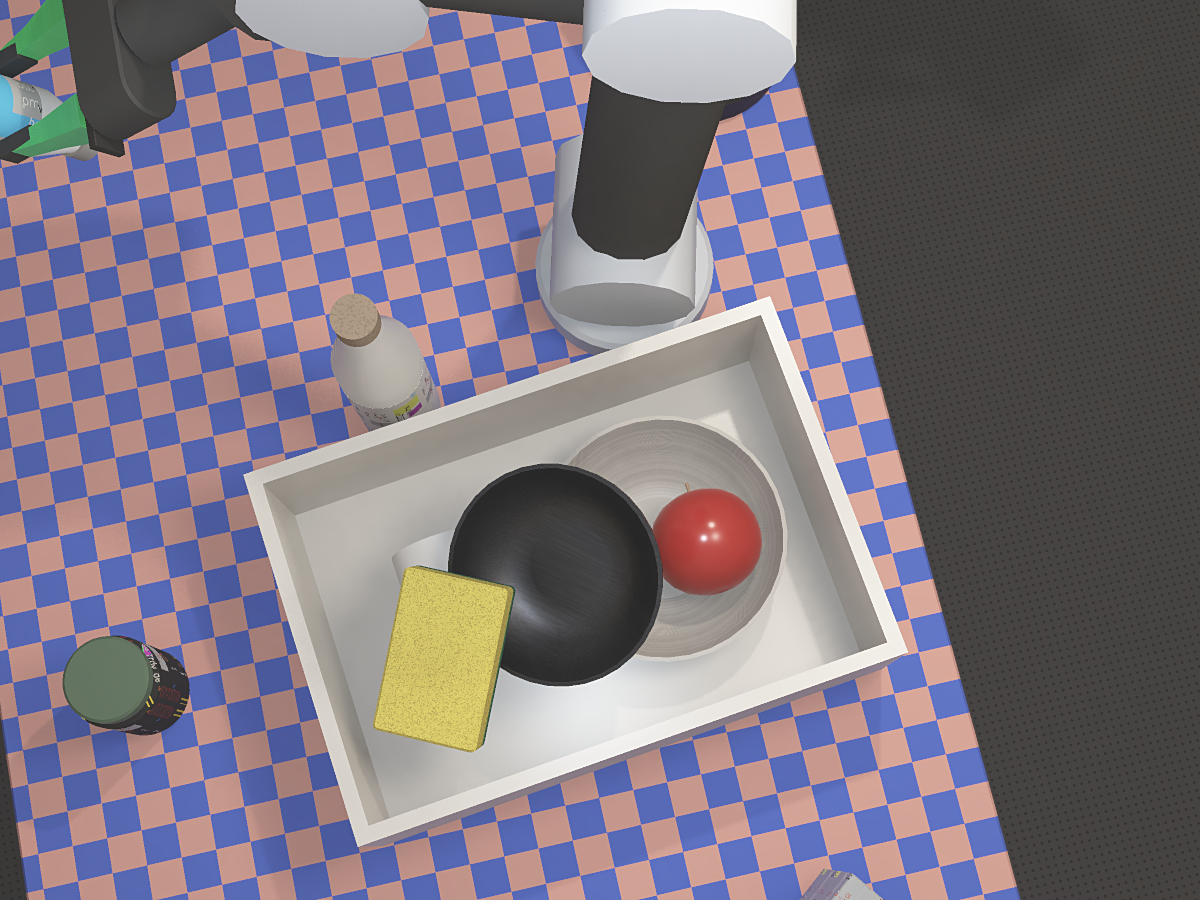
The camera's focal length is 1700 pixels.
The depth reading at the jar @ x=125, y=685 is 1.14m.
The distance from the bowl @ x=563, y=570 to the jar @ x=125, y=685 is 0.30m.
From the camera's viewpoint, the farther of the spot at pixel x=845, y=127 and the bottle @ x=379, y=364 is the spot at pixel x=845, y=127.
